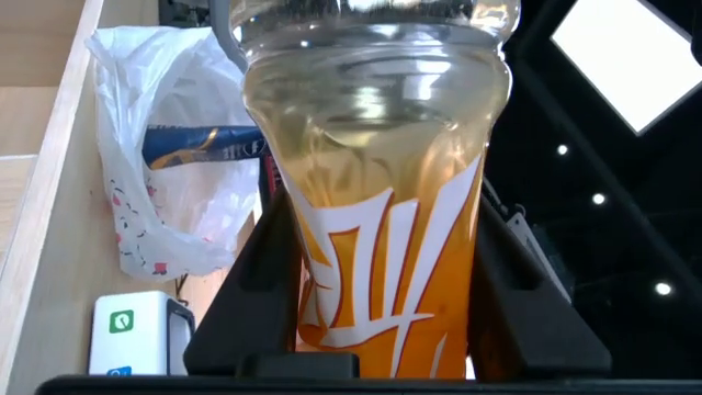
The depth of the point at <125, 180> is 312 mm.
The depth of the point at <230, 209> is 586 mm.
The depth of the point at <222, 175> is 591 mm.
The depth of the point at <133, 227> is 346 mm.
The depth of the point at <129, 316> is 307 mm.
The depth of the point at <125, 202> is 325 mm.
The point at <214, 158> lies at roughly 506 mm from the camera.
